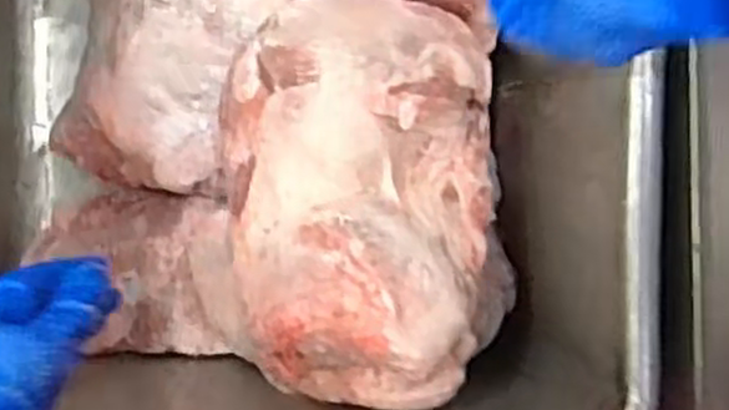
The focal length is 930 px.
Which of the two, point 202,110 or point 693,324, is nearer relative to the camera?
point 693,324

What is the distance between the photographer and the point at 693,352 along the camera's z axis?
669 millimetres

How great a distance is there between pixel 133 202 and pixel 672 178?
2.176 feet

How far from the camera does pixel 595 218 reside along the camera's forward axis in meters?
0.764

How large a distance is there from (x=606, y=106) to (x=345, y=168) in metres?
0.234

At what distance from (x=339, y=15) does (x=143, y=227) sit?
35.3cm

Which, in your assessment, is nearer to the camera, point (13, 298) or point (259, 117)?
point (13, 298)

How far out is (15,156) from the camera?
1131 mm

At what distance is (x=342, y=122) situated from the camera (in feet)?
2.714

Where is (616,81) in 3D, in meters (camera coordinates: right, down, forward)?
(0.189, -0.093, 0.700)

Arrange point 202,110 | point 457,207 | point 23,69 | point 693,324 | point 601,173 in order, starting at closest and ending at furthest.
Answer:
point 693,324, point 601,173, point 457,207, point 202,110, point 23,69

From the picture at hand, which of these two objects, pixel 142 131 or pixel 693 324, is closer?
pixel 693 324

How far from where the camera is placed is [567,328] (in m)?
0.844

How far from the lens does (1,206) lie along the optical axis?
110.7 centimetres

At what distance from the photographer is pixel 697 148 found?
665mm

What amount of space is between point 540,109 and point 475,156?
0.285 feet

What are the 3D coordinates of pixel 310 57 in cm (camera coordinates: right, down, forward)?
(-4.9, -13.5, 85.3)

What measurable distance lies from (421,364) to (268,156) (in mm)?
238

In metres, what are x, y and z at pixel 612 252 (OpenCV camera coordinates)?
(0.190, 0.036, 0.717)

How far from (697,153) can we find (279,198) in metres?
0.367

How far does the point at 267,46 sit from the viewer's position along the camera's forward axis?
88.2 cm

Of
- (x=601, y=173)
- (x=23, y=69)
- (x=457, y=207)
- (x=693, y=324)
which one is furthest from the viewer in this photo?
(x=23, y=69)

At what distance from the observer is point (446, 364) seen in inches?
31.88
